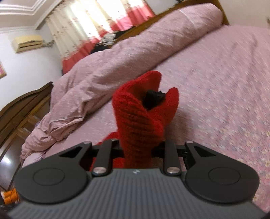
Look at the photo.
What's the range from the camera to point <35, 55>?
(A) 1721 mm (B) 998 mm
A
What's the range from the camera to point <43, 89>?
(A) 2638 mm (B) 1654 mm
B
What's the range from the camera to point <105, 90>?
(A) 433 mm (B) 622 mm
B
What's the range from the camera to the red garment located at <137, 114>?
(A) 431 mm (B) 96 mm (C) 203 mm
B
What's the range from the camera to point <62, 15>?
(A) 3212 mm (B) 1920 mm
B
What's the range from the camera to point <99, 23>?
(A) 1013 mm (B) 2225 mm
B
